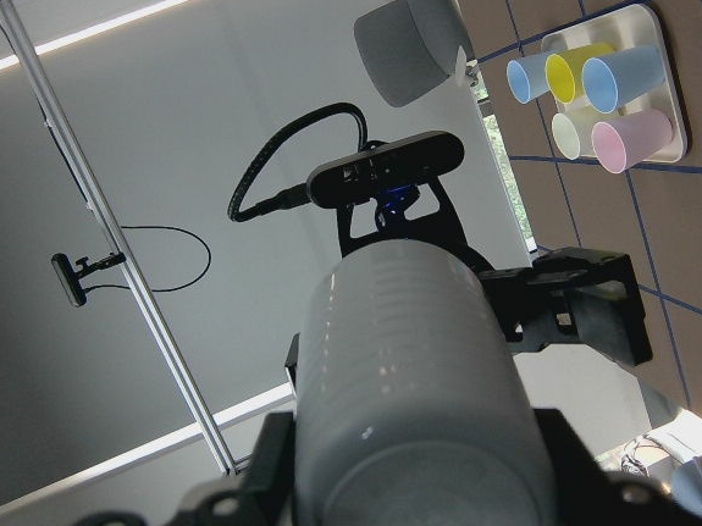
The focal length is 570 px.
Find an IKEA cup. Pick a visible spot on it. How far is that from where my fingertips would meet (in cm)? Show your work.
Where the fingertips would meet: at (412, 437), depth ~ 16.0 cm
IKEA cup: at (617, 77), depth ~ 71.7 cm
Ahead = object depth - fingertip depth = 71.7 - 16.0 = 55.7 cm
Right of the fingertips ~ 29.9 cm
Down from the fingertips ~ -25.4 cm
Distance = sqrt(ahead**2 + right**2 + down**2) = sqrt(55.7**2 + 29.9**2 + (-25.4)**2) = 68.1 cm
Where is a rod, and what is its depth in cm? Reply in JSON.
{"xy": [98, 205], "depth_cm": 123.9}
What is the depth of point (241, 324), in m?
2.54
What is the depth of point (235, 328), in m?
2.54
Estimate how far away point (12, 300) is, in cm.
239.5
